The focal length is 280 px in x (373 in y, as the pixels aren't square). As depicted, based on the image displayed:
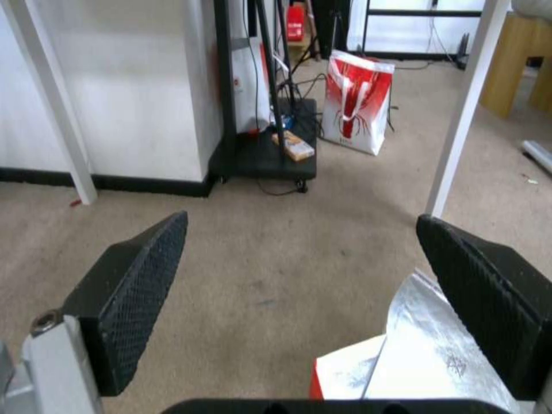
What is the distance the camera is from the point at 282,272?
80.1cm

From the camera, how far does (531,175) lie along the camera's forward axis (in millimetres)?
1177

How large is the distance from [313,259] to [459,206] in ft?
1.978

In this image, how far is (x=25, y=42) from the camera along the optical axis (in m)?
0.769

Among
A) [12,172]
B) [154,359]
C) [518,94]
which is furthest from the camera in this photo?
[518,94]

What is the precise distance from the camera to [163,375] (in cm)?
59.3

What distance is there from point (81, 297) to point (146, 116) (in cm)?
98.6

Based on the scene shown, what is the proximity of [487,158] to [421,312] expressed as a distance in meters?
1.232

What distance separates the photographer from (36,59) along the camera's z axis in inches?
31.56

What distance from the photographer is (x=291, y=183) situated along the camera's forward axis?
44.15 inches

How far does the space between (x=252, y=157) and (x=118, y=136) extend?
0.481 metres

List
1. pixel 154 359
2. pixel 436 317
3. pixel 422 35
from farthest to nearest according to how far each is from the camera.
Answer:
pixel 422 35
pixel 154 359
pixel 436 317

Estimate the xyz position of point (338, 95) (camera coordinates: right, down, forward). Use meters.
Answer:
(0.283, -0.385, 1.251)

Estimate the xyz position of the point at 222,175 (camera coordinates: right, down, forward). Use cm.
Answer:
(-20.9, -9.9, 108.4)

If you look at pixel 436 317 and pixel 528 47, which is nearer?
pixel 436 317

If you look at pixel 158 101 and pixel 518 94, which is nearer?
pixel 158 101

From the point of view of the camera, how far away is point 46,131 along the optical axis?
100.9 cm

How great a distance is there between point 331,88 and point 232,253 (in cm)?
77.3

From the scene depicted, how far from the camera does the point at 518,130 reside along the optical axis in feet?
4.941

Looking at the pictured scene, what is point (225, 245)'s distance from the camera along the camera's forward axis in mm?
873

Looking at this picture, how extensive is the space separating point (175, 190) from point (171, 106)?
0.792 feet

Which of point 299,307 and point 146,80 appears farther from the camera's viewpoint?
point 146,80

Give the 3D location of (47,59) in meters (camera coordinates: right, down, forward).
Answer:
(-0.724, -0.357, 0.874)
